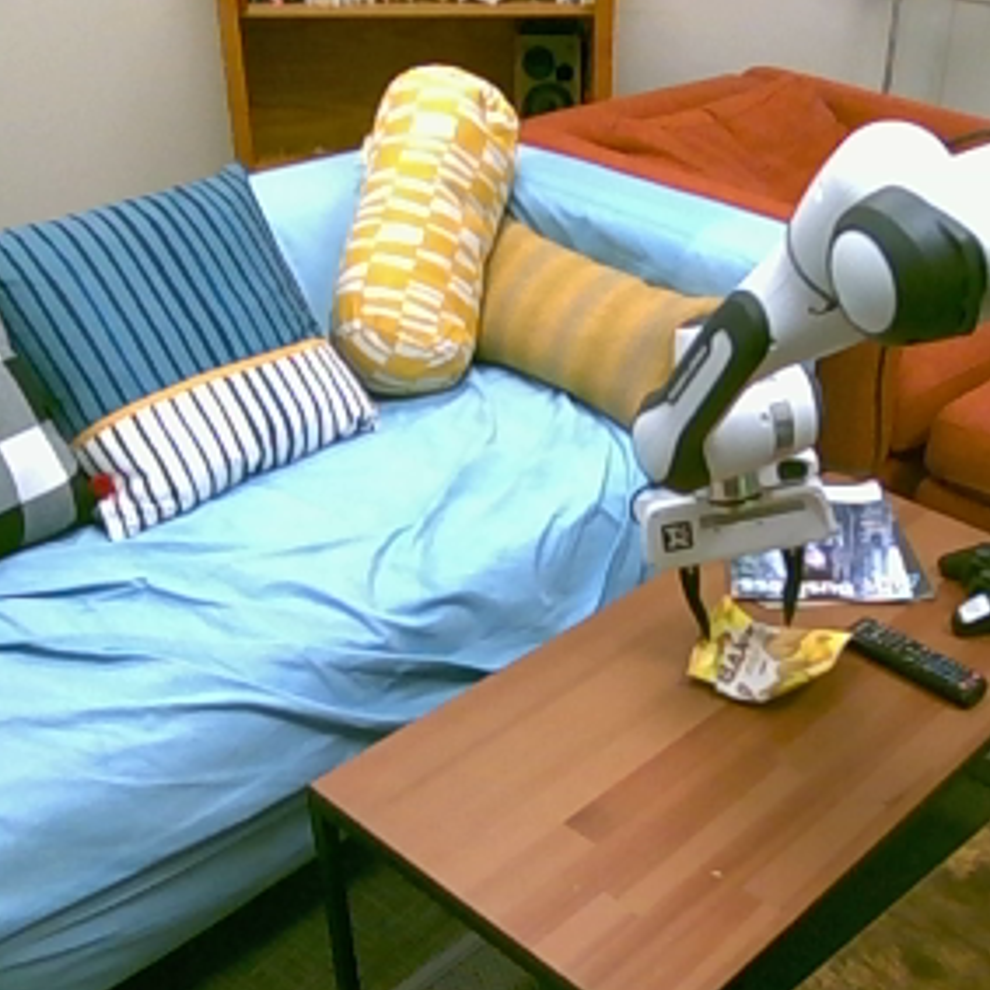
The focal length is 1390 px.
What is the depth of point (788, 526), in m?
1.425
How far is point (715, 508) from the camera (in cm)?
140.5
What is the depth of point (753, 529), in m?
1.424
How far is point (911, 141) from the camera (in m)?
0.962
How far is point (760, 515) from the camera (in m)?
1.420
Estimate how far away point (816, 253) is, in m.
1.038
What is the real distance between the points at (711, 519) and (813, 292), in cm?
39.2
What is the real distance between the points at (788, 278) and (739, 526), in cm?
38.7
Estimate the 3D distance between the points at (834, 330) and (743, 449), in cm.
19.1
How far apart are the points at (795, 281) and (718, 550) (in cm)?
41.1
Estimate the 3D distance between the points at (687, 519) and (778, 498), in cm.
9.4
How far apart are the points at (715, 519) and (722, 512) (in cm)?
1.0
